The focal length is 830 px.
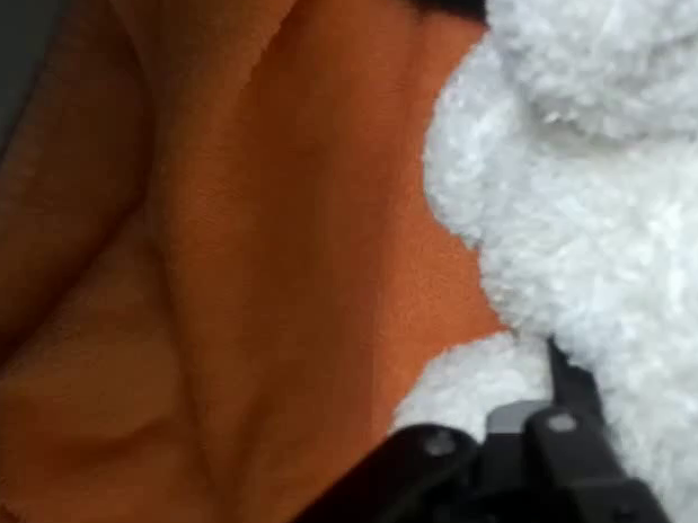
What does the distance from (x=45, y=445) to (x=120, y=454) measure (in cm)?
2.9

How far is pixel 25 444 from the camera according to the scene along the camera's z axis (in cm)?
37.7

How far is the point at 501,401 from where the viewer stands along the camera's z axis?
14.3cm

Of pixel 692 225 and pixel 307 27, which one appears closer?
pixel 692 225

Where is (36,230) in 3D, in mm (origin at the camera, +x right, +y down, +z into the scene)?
(-122, -12, 360)

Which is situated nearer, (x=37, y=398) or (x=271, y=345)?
(x=271, y=345)

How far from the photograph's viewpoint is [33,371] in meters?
0.38

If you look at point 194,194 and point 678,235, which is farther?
point 194,194

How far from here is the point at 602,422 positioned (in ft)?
0.43

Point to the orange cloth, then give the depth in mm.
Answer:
(270, 229), 317 mm

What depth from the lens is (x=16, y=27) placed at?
1.092 feet

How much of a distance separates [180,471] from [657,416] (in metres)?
0.30

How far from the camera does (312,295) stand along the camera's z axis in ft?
1.06

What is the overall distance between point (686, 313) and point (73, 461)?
12.47 inches

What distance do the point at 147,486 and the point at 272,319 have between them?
11.0 cm

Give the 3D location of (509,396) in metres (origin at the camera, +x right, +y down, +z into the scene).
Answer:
(0.028, 0.024, 0.143)

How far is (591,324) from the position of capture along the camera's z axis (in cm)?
13.3

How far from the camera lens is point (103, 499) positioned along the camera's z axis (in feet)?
1.26
